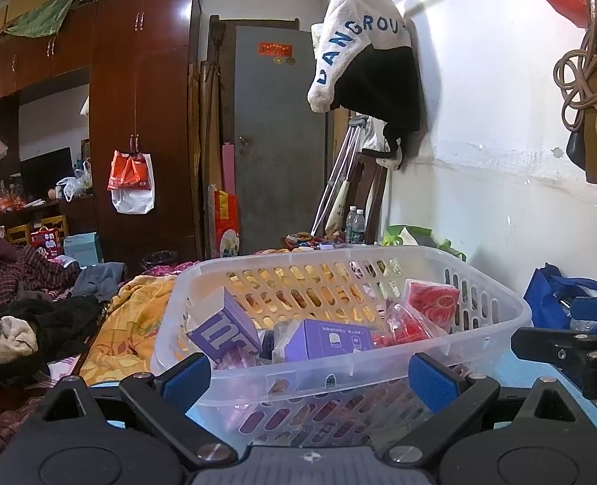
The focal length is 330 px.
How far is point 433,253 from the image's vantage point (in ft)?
1.147

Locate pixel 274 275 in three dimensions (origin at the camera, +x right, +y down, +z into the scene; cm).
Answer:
(-2.5, 3.5, 33.7)

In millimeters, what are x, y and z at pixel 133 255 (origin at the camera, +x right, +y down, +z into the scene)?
(-1252, 69, 2247)

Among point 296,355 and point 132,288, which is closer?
point 296,355

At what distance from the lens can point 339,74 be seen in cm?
105.1

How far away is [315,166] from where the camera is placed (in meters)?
2.687

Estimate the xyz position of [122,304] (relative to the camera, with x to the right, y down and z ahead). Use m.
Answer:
(-0.642, 0.208, 1.040)

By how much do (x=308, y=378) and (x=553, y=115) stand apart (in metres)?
0.875

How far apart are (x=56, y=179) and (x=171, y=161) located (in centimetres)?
113.5

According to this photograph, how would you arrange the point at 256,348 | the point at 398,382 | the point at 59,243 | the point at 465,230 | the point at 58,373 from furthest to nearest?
1. the point at 59,243
2. the point at 465,230
3. the point at 58,373
4. the point at 256,348
5. the point at 398,382

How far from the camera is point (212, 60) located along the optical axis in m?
2.401

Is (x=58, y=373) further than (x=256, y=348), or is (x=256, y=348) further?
(x=58, y=373)

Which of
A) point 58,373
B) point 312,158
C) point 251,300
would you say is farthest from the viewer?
point 312,158

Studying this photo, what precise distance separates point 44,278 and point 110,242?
1172 mm

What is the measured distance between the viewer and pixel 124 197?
209.2 centimetres

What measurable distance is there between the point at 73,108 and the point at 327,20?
240.8 centimetres

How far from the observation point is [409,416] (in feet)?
0.710

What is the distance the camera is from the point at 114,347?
825 millimetres

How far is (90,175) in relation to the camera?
6.869ft

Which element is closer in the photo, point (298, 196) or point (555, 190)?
point (555, 190)

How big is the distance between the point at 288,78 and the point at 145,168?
132.3 cm

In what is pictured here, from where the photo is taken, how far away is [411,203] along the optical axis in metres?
1.388

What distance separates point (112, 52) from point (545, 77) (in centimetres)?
253.3
